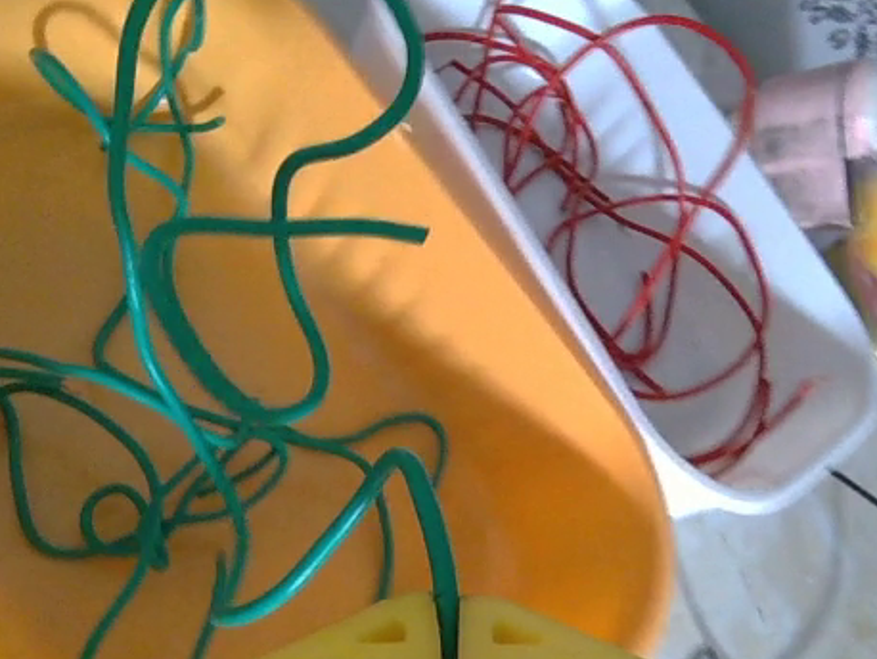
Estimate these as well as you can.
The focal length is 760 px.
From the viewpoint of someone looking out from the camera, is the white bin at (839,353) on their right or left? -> Right.
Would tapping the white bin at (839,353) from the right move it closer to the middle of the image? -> Yes.
